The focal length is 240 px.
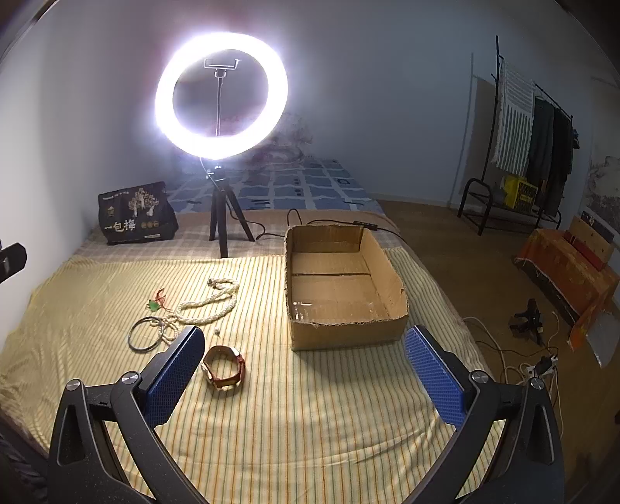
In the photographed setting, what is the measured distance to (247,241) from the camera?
564 mm

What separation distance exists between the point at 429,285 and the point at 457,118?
1913mm

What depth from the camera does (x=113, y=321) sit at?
1.029 ft

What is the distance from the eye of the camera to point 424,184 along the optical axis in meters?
1.818

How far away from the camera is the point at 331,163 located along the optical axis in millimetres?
1504

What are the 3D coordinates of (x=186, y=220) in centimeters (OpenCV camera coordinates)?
(-35.7, -11.2, 65.3)

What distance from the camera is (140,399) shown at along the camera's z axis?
0.177 ft

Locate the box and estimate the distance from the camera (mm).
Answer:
(341, 283), 437 mm

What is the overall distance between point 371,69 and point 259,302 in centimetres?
180.1

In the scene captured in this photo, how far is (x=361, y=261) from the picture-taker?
491mm

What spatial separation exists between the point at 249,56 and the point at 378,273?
473 mm

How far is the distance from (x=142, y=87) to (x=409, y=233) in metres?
1.697

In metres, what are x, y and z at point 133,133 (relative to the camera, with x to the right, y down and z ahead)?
(-0.735, -0.531, 0.723)

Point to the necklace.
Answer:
(211, 304)

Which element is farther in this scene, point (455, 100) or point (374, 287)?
point (455, 100)

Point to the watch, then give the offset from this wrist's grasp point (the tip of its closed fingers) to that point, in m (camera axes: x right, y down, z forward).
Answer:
(224, 366), offset (-0.109, 0.110, 0.156)

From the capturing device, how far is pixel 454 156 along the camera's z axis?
1.657 metres

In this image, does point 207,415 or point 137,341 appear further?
point 137,341

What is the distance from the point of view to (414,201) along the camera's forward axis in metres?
1.905

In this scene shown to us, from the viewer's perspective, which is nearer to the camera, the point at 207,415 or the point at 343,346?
the point at 207,415
